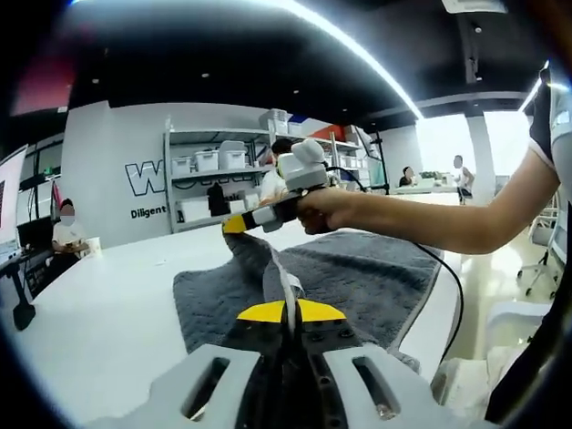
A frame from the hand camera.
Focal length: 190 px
The spot at pixel x=228, y=320 appears at a camera distance of 0.6 feet.
From the viewpoint of this photo, the spot at pixel x=145, y=169 is 7.0 feet away.
The spot at pixel x=161, y=213 is at a depth of 7.6 feet.
The direct distance between the spot at pixel x=393, y=253 and the spot at pixel x=289, y=166 works out to 0.8 feet.
In this image, the depth of the spot at pixel x=229, y=142 is roughly 7.7 feet.
Between the spot at pixel x=229, y=142 and the spot at pixel x=228, y=320, the distance is 8.2 feet.
From the lens, the spot at pixel x=393, y=253 is about 1.1 feet away.
The distance from the camera to the spot at pixel x=289, y=166 is 0.9 feet.
